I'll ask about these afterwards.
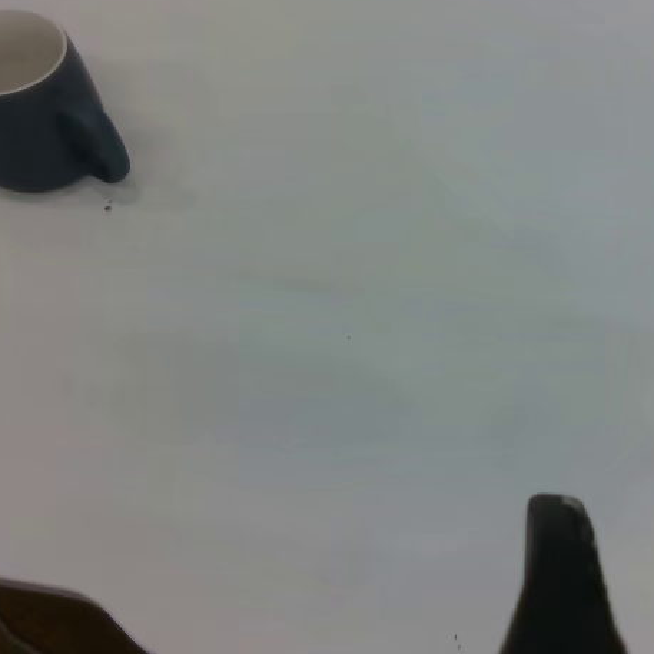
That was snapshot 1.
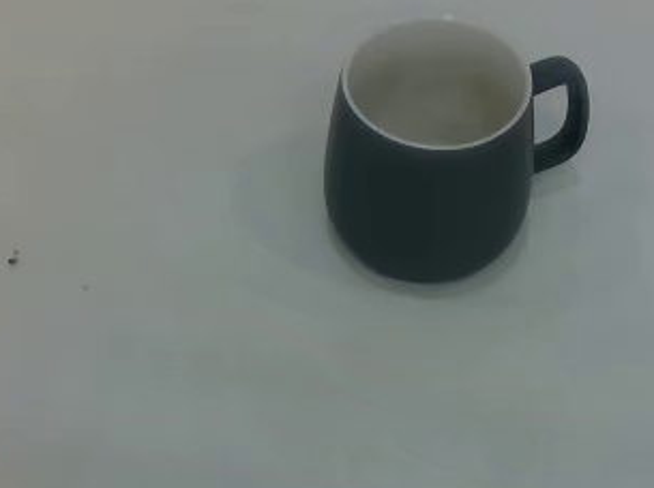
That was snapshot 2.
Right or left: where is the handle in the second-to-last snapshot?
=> left
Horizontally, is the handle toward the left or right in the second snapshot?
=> right
